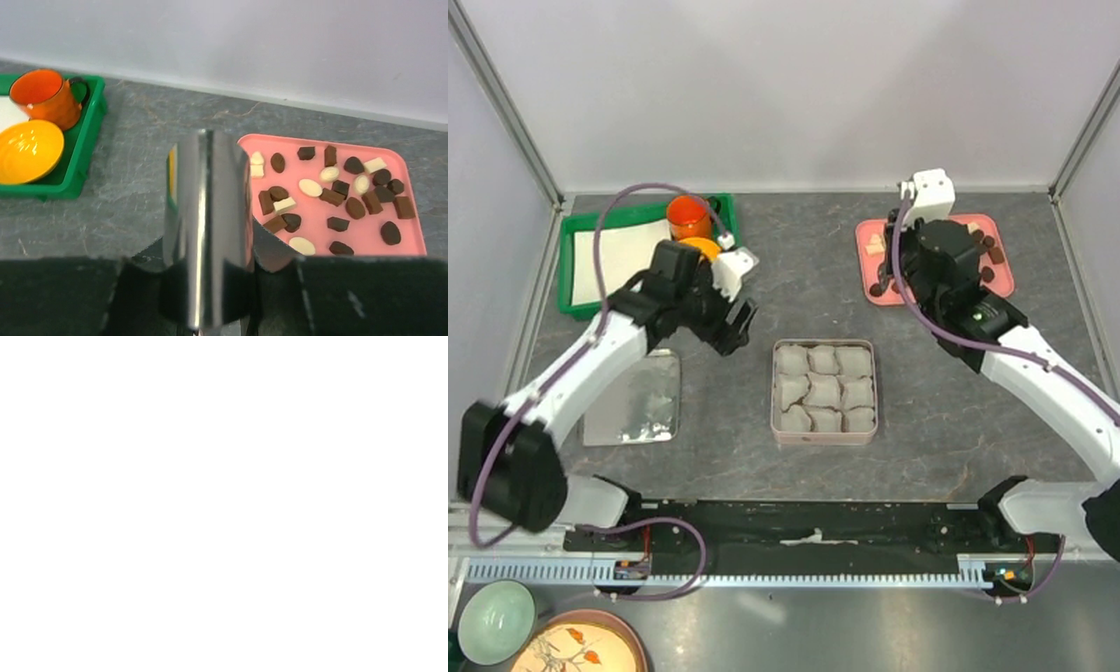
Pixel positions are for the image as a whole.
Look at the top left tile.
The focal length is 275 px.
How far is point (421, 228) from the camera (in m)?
0.43
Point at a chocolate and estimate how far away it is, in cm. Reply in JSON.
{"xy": [356, 207], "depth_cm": 44.0}
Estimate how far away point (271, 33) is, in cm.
47.4
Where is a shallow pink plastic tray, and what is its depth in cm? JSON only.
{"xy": [364, 234], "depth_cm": 43.1}
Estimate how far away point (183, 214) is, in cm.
7.6
